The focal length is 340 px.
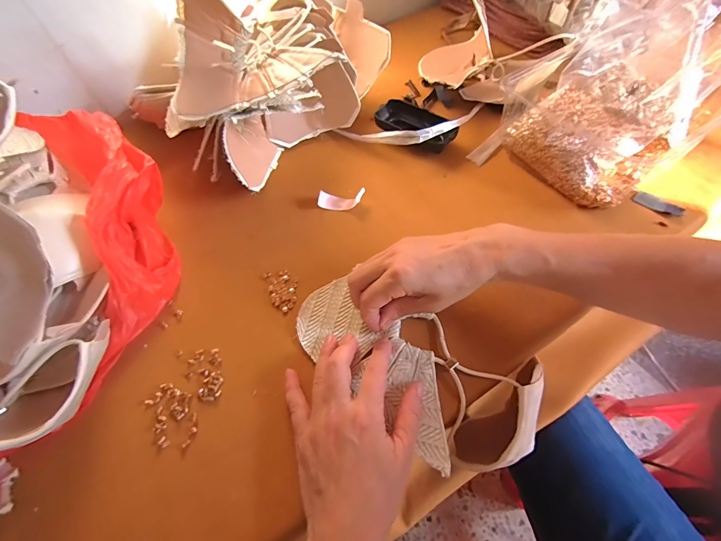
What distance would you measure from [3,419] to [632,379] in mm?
1260

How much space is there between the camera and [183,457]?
0.289 m

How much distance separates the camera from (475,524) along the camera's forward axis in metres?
0.817

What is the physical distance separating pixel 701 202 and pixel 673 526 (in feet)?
1.120

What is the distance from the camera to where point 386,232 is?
39.8 centimetres

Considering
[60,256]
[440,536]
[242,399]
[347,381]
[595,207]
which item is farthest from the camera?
[440,536]

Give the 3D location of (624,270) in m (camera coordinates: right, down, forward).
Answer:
(0.198, 0.000, 0.258)

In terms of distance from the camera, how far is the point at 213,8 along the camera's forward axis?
14.57 inches

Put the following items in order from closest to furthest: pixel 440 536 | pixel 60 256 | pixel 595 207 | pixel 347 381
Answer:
1. pixel 347 381
2. pixel 60 256
3. pixel 595 207
4. pixel 440 536

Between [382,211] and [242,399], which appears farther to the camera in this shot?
[382,211]

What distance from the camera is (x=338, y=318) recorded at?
0.344 meters

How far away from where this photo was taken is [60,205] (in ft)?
1.139

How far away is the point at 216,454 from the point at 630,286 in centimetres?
36.0

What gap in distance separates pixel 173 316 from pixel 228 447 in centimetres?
14.5

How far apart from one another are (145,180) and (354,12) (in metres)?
0.353

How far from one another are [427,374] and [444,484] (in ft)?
0.586

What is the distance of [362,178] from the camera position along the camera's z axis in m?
0.440

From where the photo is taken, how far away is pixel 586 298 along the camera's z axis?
296 mm

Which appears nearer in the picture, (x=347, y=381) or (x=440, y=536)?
(x=347, y=381)

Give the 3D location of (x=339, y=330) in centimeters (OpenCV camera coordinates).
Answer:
(-2.0, 5.8, 33.6)

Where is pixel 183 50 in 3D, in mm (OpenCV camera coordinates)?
(-205, -254, 397)

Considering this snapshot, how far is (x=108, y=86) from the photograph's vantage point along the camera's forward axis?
50.5 centimetres
